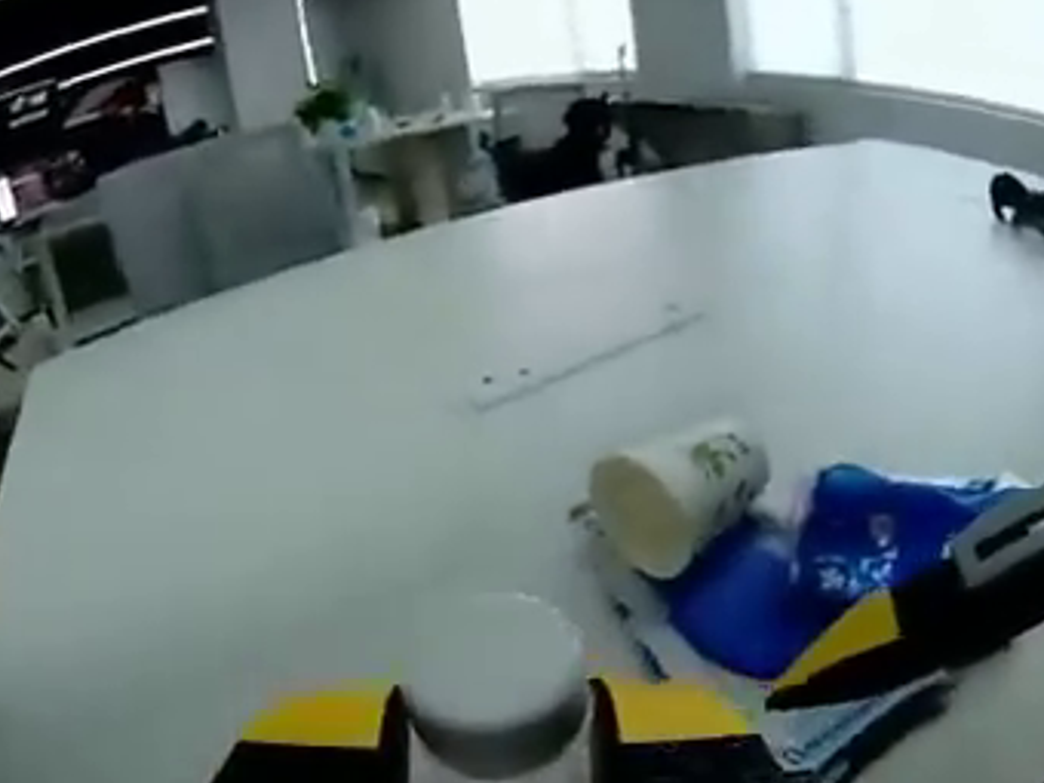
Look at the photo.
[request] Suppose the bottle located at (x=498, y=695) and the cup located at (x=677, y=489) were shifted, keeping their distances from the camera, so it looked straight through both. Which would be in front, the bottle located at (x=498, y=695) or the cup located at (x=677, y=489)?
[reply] the bottle
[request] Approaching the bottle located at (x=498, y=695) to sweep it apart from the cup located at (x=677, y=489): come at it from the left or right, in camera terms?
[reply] right
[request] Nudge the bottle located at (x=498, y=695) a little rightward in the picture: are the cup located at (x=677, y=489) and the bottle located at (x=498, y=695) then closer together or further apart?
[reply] closer together
